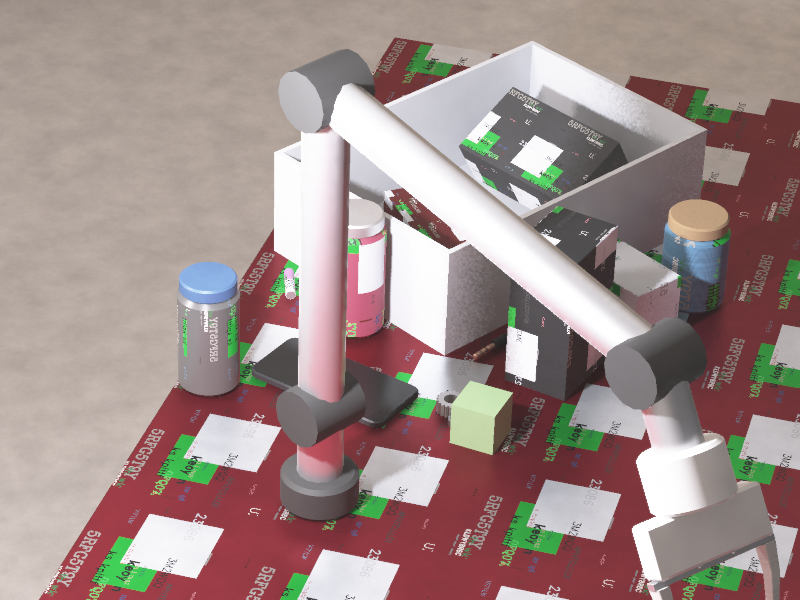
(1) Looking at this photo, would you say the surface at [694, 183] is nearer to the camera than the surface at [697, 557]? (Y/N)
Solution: N
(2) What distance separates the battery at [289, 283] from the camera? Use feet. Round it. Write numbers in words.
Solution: ten feet
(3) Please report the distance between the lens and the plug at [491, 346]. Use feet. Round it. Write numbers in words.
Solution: nine feet
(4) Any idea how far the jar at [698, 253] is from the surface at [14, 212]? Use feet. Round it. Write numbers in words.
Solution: six feet
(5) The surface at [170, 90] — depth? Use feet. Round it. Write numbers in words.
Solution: sixteen feet
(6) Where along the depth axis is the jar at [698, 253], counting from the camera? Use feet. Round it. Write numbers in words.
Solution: ten feet
